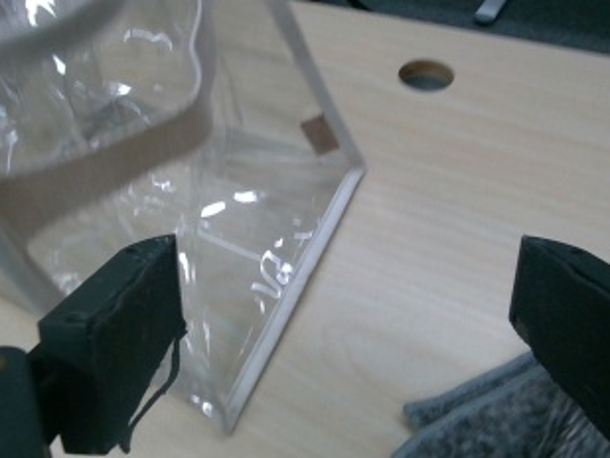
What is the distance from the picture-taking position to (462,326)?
249 mm

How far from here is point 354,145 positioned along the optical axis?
343 mm

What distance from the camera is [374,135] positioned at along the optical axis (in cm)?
34.9

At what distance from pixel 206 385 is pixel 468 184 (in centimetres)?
22.3

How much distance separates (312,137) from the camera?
35.3cm

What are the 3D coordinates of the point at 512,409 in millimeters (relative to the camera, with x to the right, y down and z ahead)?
(99, 87, 204)

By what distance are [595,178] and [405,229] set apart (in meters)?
0.145

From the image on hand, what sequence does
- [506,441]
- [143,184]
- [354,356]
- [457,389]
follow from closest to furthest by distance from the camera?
[506,441], [457,389], [354,356], [143,184]

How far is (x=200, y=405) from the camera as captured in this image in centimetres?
23.6

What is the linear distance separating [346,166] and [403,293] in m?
0.113

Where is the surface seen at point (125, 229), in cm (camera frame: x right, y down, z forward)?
(-13.1, 0.1, 31.3)

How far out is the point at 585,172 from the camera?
1.010ft

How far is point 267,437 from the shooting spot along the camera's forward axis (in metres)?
0.224

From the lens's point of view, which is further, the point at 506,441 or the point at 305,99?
the point at 305,99

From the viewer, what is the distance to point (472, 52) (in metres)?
0.405

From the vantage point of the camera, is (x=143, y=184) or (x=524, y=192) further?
(x=143, y=184)
